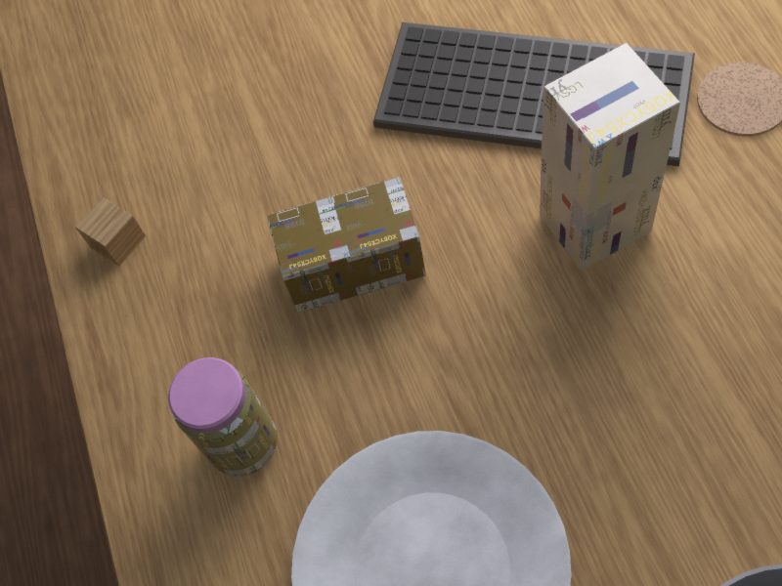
[INFO] direct distance the block seen at (x=110, y=231)–the jar seen at (x=223, y=416): 28cm
[INFO] depth reading for the block seen at (x=110, y=231): 97cm
[INFO] spatial distance the box seen at (x=604, y=153) to the spot at pixel (x=416, y=117): 29cm
[INFO] closer to camera (the spot at pixel (x=649, y=187) vs the spot at pixel (x=123, y=157)): the spot at pixel (x=649, y=187)
[INFO] the spot at pixel (x=338, y=522) z distance from camera: 85cm
[INFO] distance camera to the jar seen at (x=223, y=416): 78cm
[INFO] the box seen at (x=604, y=153) range from camera: 78cm
